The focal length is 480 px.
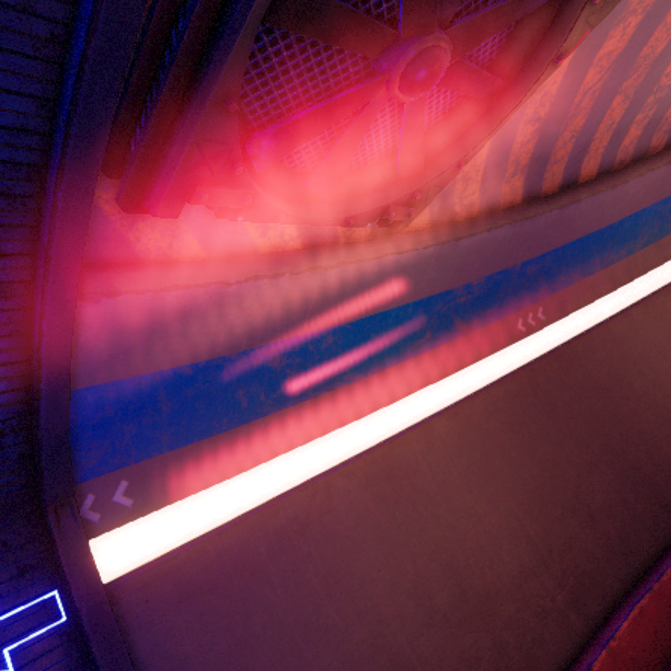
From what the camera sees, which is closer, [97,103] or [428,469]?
[97,103]

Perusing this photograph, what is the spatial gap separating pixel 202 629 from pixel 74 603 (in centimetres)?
226

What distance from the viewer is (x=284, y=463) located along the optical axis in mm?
10653

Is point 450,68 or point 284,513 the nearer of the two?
point 450,68

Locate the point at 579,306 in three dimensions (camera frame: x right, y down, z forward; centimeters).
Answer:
(840, -98, 1656)

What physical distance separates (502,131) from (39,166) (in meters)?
9.20

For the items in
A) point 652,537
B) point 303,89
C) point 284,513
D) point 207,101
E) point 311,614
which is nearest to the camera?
point 207,101

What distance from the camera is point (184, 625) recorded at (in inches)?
307

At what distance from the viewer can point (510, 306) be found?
15115 millimetres

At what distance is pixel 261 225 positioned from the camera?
8534 millimetres

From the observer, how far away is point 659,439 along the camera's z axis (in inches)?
600

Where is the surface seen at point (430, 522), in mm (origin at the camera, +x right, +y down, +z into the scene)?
(2247, 4417, 11304)

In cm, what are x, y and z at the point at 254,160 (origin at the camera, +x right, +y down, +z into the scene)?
(-102, -219, 610)

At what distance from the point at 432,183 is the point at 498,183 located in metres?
4.77

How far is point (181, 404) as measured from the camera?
8798mm

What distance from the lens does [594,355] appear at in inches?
638

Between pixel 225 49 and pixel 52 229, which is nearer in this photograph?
pixel 225 49

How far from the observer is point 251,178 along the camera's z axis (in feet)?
19.9

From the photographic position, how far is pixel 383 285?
11266mm

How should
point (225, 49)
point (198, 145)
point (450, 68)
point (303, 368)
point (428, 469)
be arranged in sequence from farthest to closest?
point (428, 469), point (303, 368), point (450, 68), point (198, 145), point (225, 49)

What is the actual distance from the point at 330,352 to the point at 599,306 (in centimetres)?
1179

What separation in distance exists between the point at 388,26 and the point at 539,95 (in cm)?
615

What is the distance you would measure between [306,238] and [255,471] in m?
4.96
